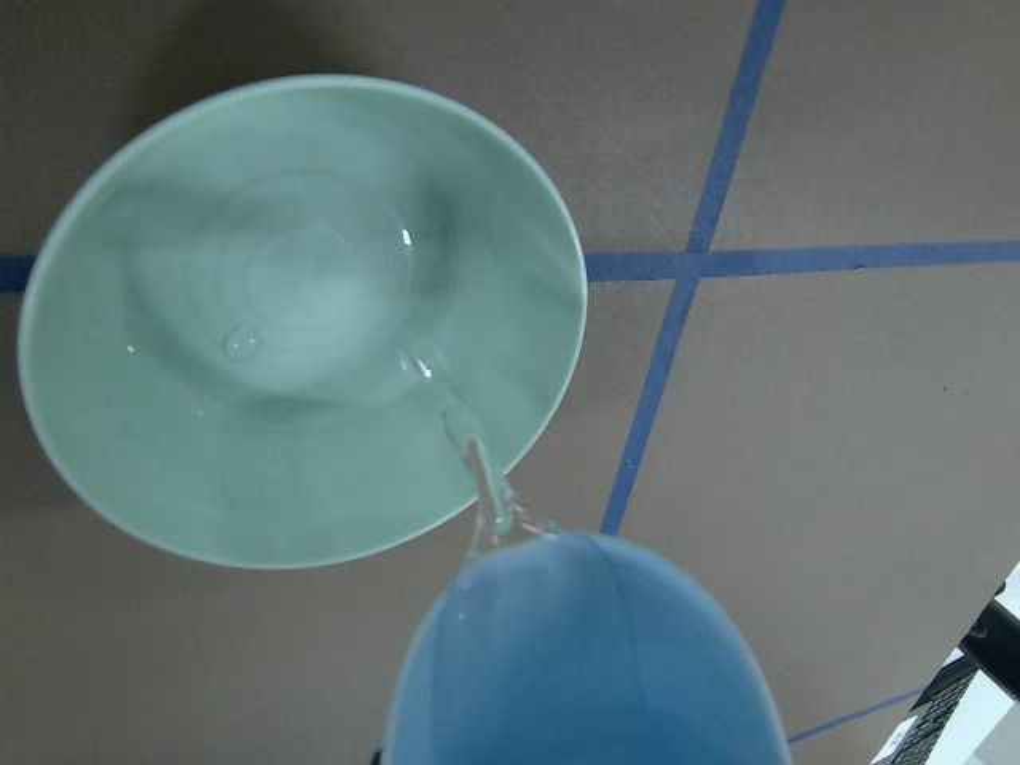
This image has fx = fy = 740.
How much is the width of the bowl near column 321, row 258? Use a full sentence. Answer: A gripper closing on the bowl near column 321, row 258 needs an opening of about 0.114 m.
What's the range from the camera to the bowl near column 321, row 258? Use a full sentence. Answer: From where the picture was taken, the bowl near column 321, row 258 is about 0.188 m away.
